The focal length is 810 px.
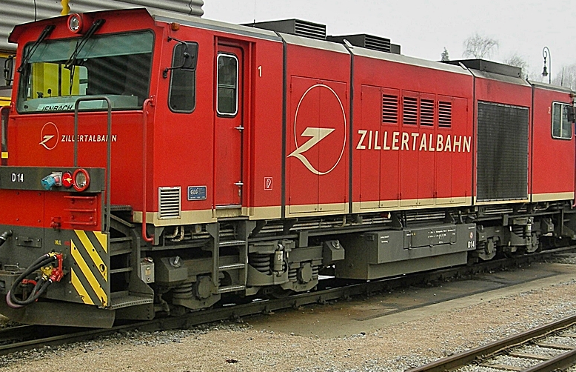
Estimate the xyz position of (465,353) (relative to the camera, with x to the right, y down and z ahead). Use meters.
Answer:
(1.71, 1.61, 7.83)

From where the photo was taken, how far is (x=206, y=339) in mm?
8748

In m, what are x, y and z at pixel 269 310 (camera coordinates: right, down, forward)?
(-0.23, 1.57, 10.24)

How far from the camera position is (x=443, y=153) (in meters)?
12.6

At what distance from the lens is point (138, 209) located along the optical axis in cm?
839

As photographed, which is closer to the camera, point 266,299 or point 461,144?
point 266,299

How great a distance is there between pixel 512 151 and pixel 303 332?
6.68m

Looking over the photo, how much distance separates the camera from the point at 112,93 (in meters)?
8.68

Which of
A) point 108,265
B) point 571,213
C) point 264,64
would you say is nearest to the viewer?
point 108,265

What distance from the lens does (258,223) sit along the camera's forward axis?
962 cm

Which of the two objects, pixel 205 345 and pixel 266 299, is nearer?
pixel 205 345

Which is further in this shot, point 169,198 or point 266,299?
point 266,299

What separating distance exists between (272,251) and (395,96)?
3302 mm

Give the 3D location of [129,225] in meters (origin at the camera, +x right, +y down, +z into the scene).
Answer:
(-1.62, 0.41, 8.33)

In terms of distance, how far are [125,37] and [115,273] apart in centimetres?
250

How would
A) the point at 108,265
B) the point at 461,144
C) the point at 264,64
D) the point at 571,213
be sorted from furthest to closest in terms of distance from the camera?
the point at 571,213 → the point at 461,144 → the point at 264,64 → the point at 108,265

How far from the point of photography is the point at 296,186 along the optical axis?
998 centimetres

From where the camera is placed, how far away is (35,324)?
8.92 metres

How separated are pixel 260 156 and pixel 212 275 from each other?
4.86 feet

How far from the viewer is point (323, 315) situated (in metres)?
10.4

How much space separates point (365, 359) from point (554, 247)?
1216 cm

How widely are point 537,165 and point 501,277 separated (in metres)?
2.38

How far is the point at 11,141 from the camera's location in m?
9.50
